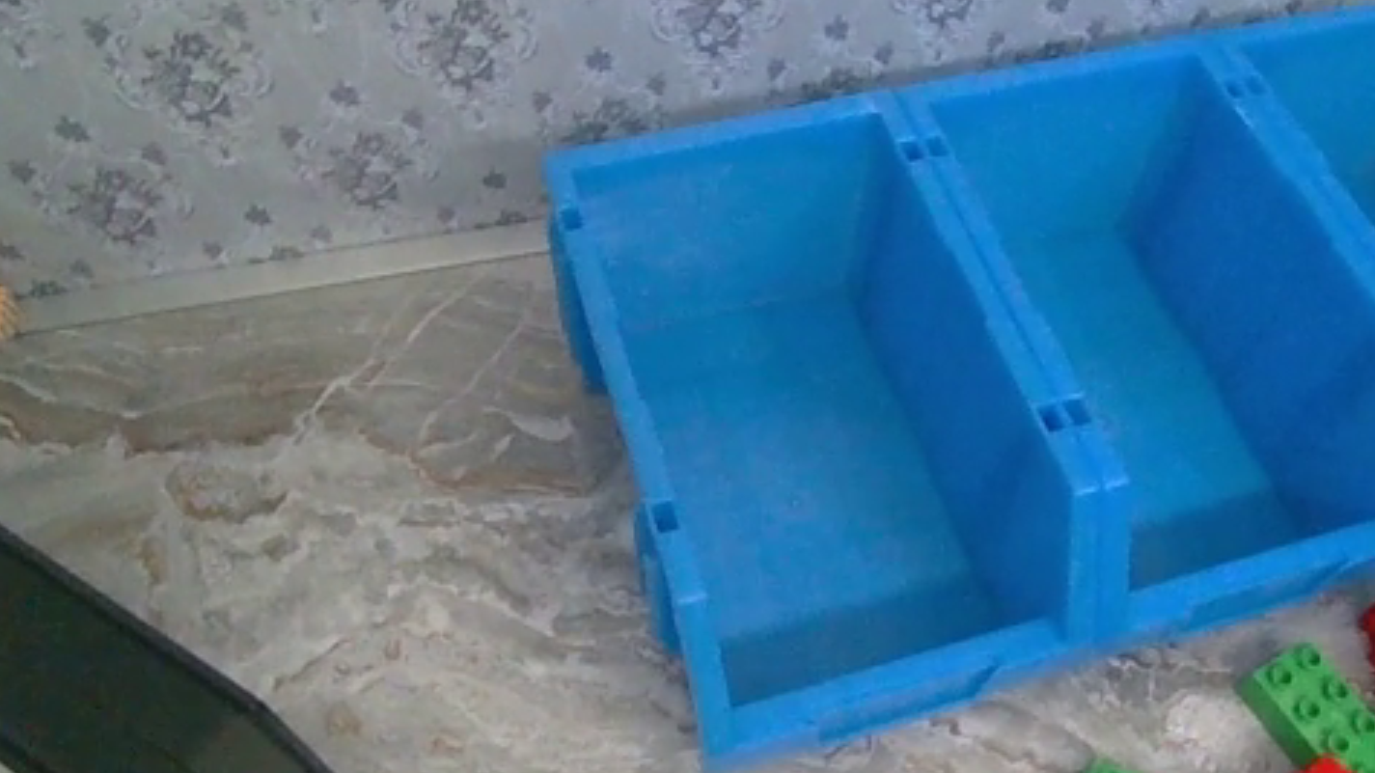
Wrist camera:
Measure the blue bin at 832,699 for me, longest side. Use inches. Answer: about 9.7 inches
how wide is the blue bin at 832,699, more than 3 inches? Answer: yes
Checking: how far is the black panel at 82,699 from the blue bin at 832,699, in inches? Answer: about 9.3 inches
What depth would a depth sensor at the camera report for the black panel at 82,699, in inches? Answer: about 10.4 inches
